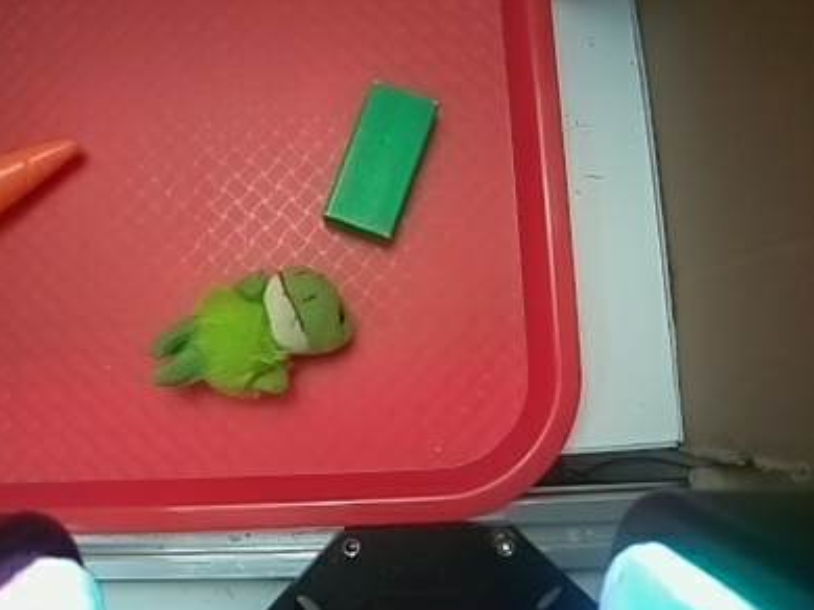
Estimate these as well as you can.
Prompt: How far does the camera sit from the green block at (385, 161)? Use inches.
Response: I'd say 11.2 in.

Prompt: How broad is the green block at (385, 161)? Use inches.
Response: 1.2 in or so.

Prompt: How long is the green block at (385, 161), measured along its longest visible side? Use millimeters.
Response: Approximately 63 mm.

